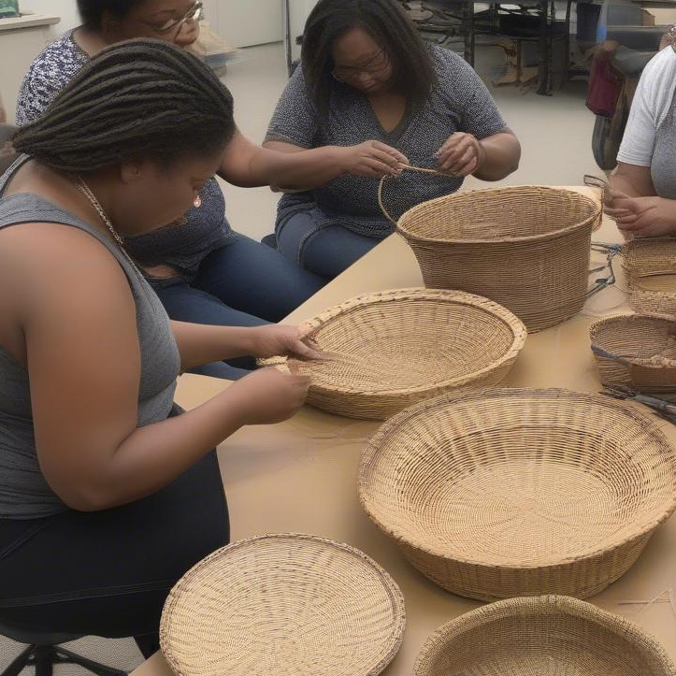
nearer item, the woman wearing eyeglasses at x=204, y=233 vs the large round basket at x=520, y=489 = large round basket
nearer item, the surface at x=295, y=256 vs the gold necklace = gold necklace
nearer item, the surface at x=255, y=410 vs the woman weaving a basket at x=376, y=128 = surface at x=255, y=410
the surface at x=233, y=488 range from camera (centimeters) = 223
